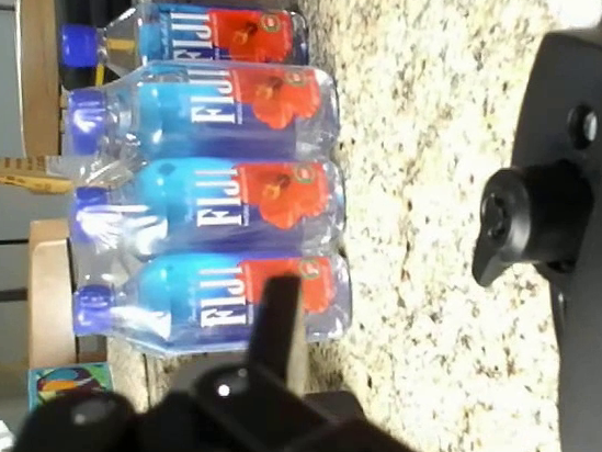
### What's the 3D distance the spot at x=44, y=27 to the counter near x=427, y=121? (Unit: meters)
1.115 meters

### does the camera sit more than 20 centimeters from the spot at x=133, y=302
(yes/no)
yes

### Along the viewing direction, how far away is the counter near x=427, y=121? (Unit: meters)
0.445 meters

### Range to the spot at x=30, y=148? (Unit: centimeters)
137.3 centimeters

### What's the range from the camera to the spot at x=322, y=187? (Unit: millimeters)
560 millimeters

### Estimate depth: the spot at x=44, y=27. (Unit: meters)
1.404 meters

